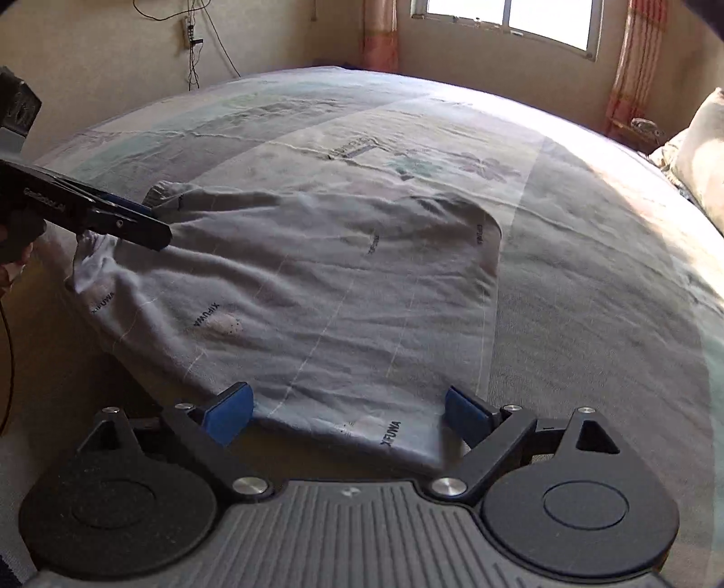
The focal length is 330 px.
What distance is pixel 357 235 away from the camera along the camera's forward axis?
242 millimetres

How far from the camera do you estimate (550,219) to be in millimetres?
318

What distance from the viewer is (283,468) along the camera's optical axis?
146 millimetres

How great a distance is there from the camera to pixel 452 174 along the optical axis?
38.3 cm

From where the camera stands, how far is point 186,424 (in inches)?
3.08

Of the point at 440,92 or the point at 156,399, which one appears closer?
the point at 156,399

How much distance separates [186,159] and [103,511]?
1.591ft

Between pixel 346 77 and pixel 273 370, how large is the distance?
1334 mm

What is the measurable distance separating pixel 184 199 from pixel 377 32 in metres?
2.547

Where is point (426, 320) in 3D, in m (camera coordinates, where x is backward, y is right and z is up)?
(-0.193, 0.045, -0.005)

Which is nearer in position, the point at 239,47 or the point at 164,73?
the point at 164,73

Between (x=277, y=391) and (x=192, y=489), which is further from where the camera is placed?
(x=277, y=391)

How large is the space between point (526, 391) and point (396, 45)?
272.9 cm

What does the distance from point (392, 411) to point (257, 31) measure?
7.989 feet

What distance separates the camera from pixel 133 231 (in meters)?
0.171

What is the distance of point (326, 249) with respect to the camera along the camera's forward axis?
232 mm

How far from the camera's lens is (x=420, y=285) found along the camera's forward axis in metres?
0.211

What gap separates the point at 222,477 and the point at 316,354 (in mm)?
120

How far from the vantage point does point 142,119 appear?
27.00 inches

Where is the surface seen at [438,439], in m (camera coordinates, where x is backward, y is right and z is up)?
(-0.145, 0.041, -0.059)

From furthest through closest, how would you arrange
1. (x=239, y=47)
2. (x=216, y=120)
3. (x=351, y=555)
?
1. (x=239, y=47)
2. (x=216, y=120)
3. (x=351, y=555)

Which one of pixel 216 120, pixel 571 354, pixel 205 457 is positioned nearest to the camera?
pixel 205 457

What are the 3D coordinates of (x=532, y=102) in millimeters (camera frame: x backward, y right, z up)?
(-1756, 1266, 1449)
